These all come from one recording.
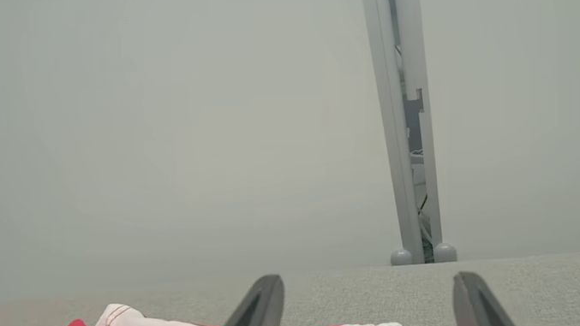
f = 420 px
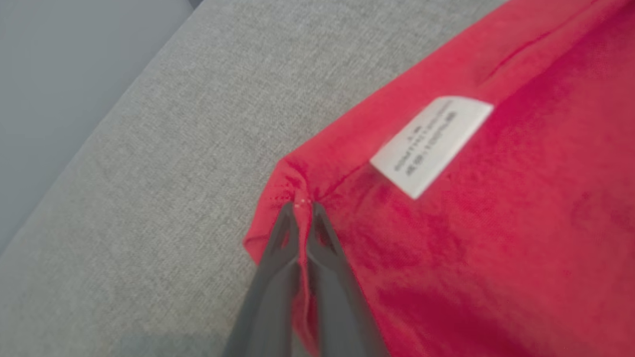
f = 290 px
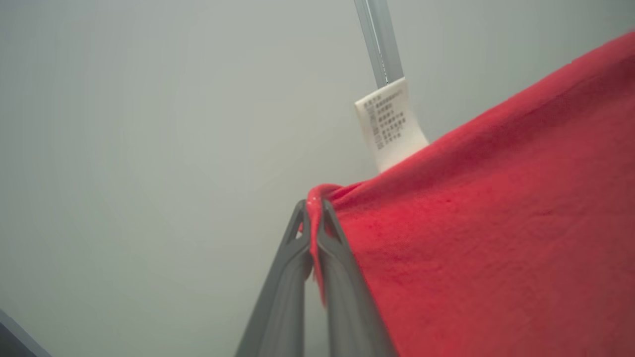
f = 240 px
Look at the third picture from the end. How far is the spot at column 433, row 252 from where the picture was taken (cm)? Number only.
68.4
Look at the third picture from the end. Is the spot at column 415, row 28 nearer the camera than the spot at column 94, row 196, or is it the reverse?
spot at column 415, row 28
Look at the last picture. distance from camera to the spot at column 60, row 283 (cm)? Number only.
43.8
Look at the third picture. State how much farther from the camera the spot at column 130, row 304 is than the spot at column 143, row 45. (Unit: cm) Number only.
8.1
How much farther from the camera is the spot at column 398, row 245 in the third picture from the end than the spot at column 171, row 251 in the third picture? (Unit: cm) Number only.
18.4
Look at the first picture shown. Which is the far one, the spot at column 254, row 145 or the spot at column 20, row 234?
spot at column 20, row 234
